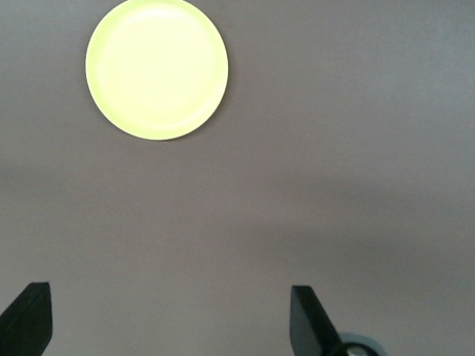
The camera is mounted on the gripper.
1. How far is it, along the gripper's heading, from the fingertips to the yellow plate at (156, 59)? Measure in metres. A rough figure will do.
0.38 m
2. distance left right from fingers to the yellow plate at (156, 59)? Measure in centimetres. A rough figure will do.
left 5 cm
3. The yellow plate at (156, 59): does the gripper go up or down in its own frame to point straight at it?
up
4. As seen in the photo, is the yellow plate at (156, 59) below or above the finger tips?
above
